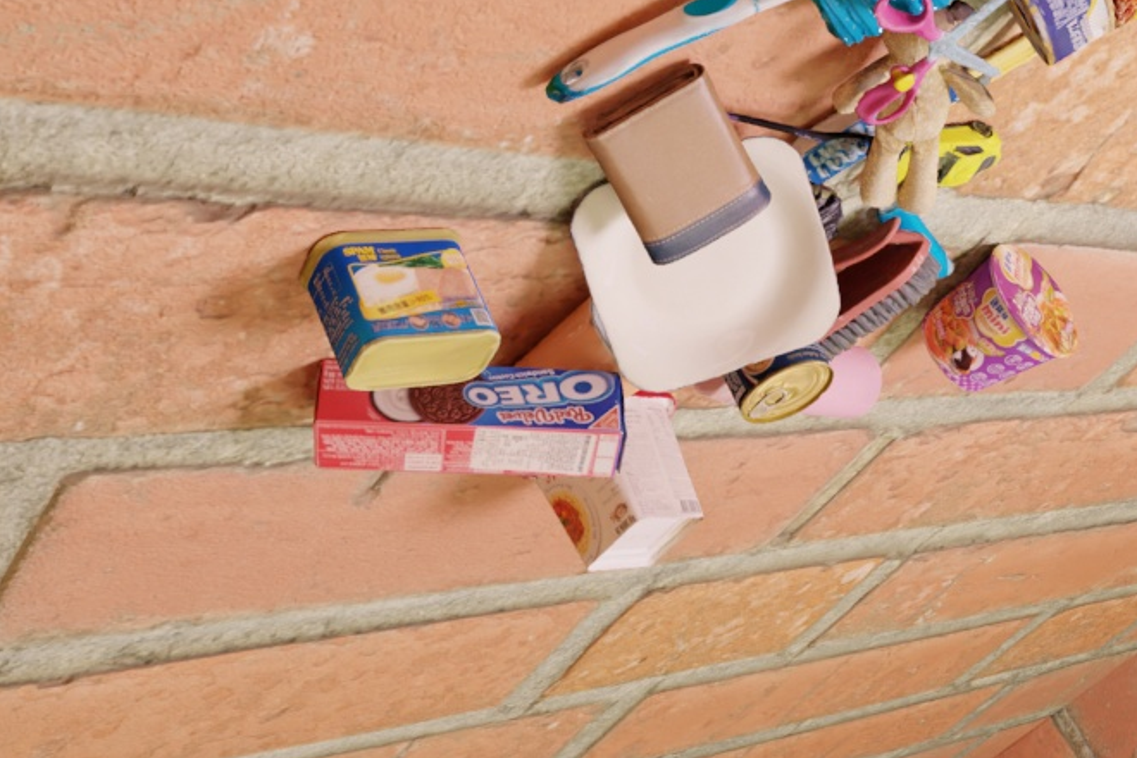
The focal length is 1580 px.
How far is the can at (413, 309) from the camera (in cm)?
97.2
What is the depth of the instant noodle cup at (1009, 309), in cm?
137.7
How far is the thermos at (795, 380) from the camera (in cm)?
131.3
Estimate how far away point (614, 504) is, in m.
1.197
